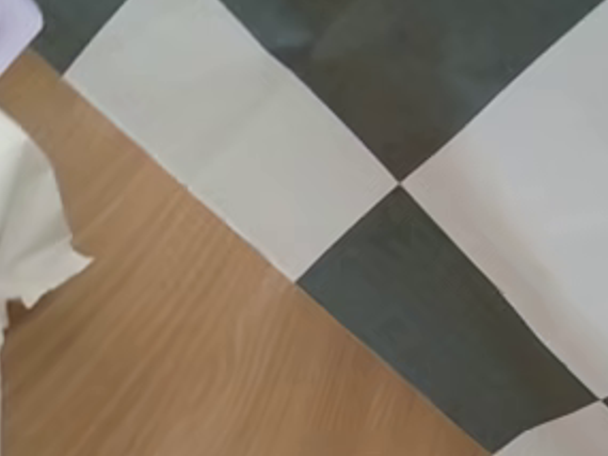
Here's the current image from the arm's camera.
Operator: distance from camera to point (421, 88) (centimeters)? Return JSON.
Robot: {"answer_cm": 40.3}
Operator: What is the true 3D distance from point (182, 420) to point (579, 339) (centimeters)? Return JSON.
Robot: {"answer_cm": 23.1}
Operator: Is point (182, 420) farther from the camera than point (579, 339), or is it the other way around? Return JSON.
Robot: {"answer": "point (579, 339)"}
Operator: distance from camera to point (301, 435) (centimeters)? Return JSON.
Robot: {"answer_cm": 31.9}
Operator: Point (508, 135) and point (301, 435): distance (centimeters)? Return JSON.
Robot: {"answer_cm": 17.5}
Operator: Point (449, 414) closer than point (82, 284)? Return JSON.
Robot: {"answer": false}
Operator: is the camera less than 50 centimeters away from point (508, 135)
Return JSON.
Robot: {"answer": true}
